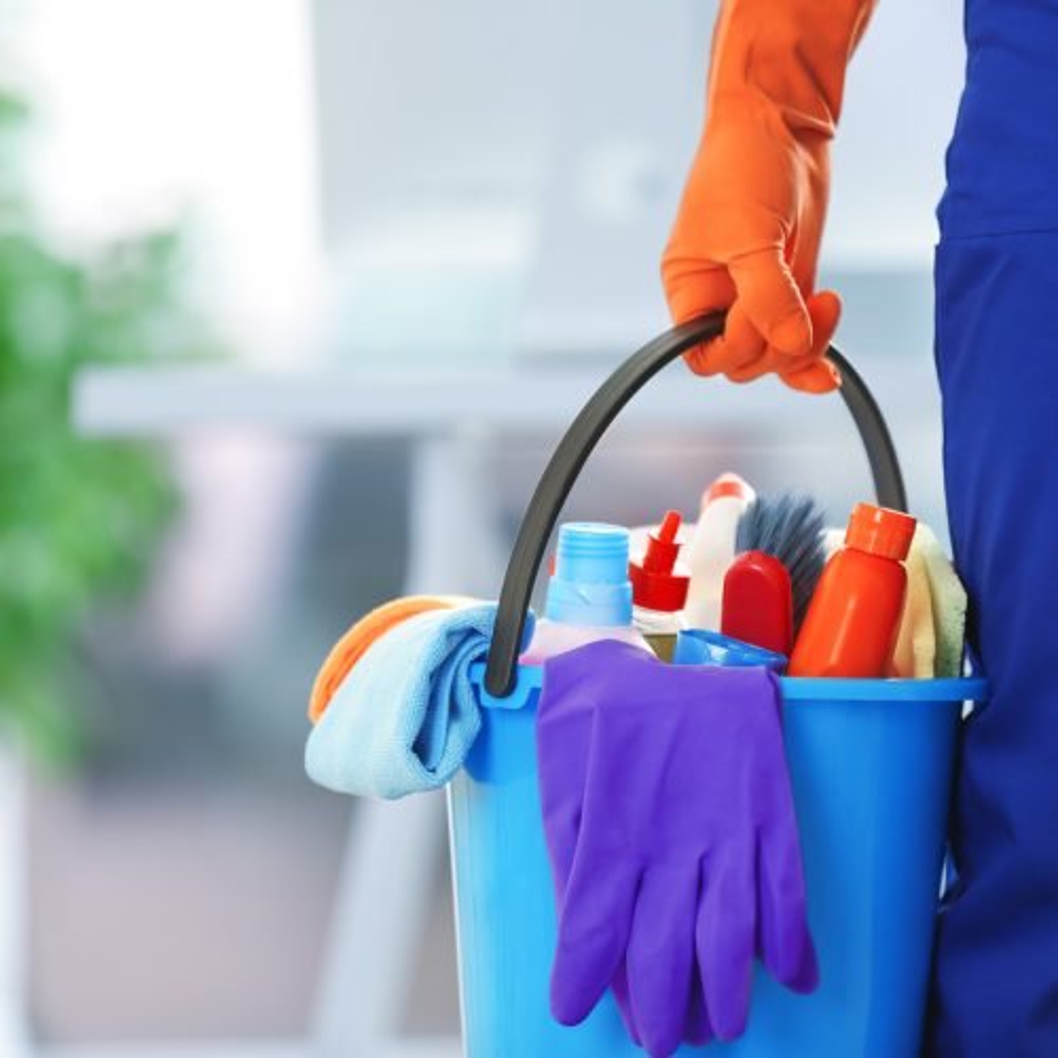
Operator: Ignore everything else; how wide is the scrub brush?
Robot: 0.2 feet
